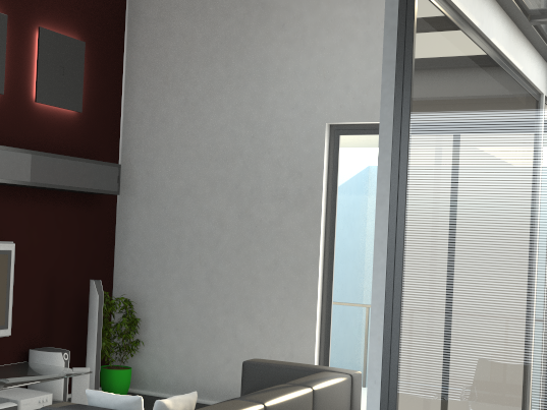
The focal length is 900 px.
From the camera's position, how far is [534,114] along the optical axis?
3.11m

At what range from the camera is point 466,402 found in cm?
315

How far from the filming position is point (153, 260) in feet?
29.5

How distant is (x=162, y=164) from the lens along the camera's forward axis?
901 cm

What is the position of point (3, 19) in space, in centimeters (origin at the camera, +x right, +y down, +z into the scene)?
(-228, -157, 752)

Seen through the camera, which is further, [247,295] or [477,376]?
[247,295]

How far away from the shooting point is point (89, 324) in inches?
323

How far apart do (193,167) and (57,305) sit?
6.17 ft

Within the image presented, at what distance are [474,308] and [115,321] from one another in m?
6.49

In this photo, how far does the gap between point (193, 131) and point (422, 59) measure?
576 centimetres

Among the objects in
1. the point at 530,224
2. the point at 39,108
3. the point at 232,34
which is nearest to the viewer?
the point at 530,224

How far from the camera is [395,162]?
3288mm

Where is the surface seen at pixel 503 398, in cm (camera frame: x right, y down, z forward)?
(77, 65, 310)

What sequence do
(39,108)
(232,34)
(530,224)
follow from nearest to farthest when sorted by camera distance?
(530,224) < (39,108) < (232,34)

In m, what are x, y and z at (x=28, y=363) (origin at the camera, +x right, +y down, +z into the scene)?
(-2.15, 1.39, 7.74)

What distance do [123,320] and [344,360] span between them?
2117 mm

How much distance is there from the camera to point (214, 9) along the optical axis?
885cm

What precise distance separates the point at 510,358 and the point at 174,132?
626 cm

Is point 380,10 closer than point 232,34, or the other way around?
point 380,10

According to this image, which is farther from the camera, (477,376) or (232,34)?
(232,34)

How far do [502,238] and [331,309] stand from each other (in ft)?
17.2

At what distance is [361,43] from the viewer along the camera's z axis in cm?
821

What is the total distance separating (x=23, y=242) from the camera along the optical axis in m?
7.90
